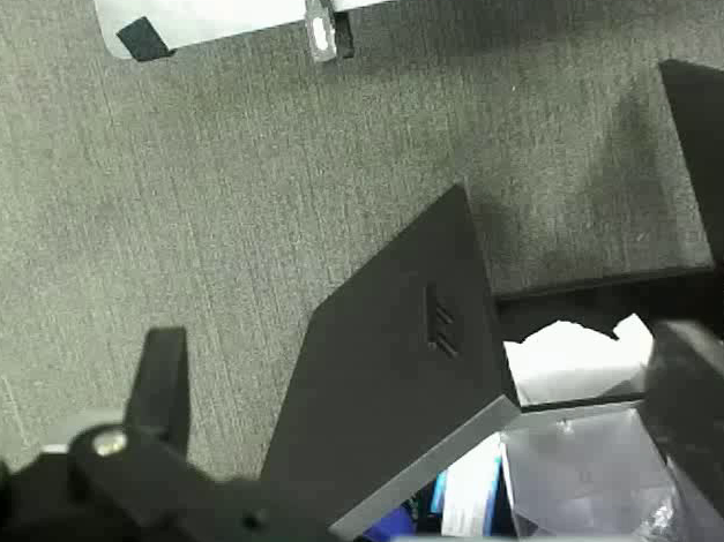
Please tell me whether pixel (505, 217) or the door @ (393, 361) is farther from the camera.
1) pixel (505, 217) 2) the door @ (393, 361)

1

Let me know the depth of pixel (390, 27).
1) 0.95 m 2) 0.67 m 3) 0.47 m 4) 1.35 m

4

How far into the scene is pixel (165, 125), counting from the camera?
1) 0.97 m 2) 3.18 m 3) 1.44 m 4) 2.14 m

3

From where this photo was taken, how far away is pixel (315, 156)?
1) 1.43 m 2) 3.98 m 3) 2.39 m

1

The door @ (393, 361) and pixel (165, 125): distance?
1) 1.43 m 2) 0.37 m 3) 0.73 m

3

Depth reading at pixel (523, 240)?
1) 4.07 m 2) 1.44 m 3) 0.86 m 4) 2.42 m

2

